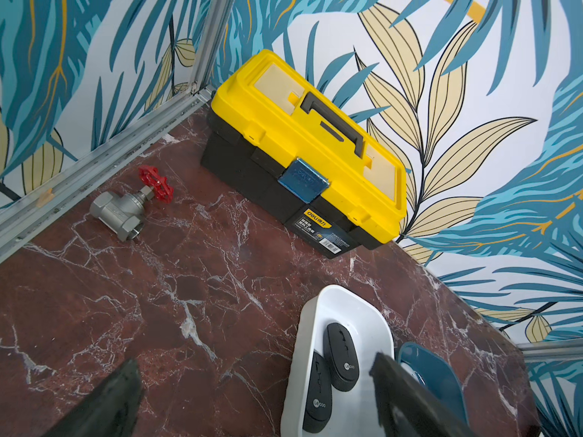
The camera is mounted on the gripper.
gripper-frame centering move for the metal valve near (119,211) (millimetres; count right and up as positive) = [-186, -52]
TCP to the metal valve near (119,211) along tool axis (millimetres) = 249
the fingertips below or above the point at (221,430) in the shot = above
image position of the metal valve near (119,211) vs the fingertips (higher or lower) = higher
